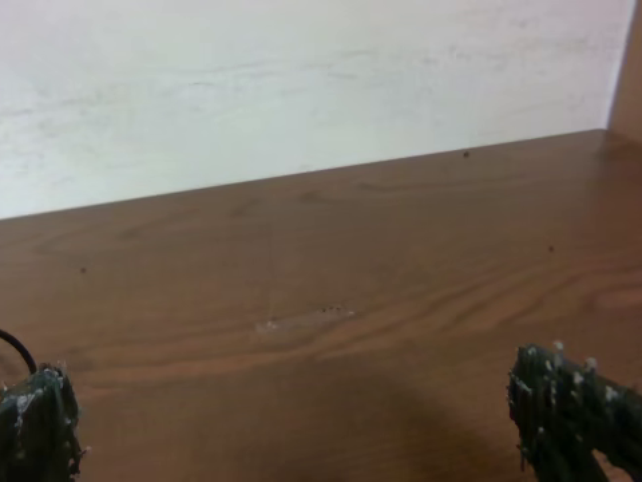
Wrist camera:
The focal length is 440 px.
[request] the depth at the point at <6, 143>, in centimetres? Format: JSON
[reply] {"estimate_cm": 51.2}
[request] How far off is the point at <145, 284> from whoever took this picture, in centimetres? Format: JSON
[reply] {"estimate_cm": 41.7}
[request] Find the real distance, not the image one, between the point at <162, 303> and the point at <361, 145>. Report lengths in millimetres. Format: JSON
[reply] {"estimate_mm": 357}
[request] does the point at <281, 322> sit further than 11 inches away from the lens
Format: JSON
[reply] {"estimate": true}
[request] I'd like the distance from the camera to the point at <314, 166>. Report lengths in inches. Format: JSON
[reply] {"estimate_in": 24.2}
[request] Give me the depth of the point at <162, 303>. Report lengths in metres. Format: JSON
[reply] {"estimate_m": 0.391}
